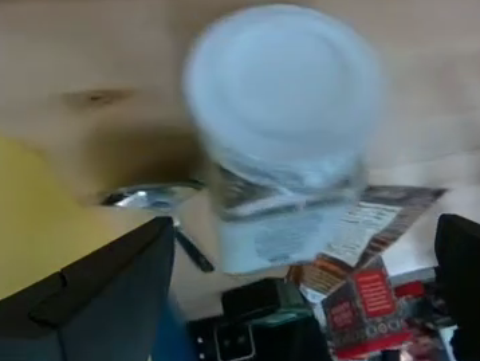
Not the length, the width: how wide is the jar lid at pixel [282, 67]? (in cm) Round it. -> I'd put it at 5 centimeters.
